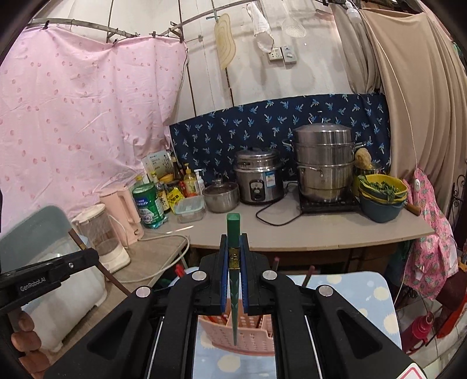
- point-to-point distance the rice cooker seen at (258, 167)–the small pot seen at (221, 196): 224mm
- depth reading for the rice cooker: 836mm
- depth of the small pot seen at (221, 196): 869mm
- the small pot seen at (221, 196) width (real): 176mm
